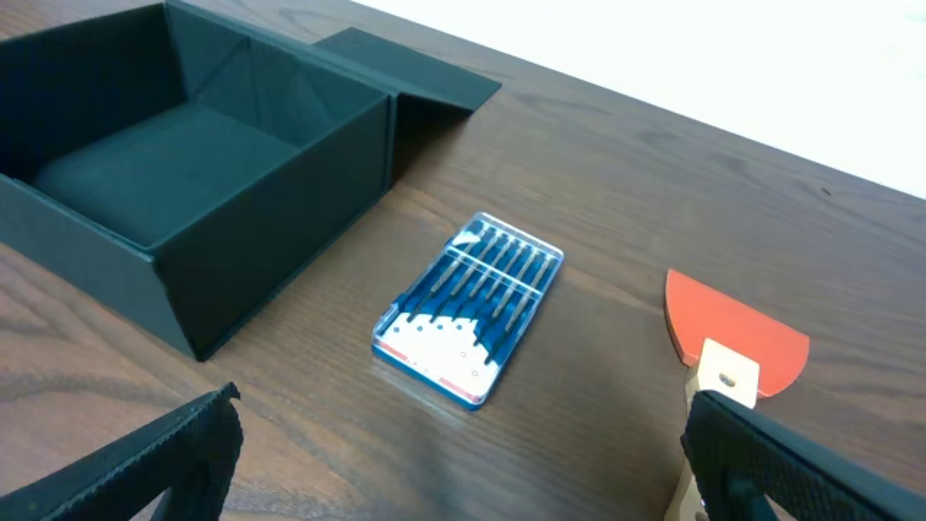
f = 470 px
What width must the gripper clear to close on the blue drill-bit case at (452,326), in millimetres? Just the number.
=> 70
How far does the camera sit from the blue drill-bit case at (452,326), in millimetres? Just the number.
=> 274
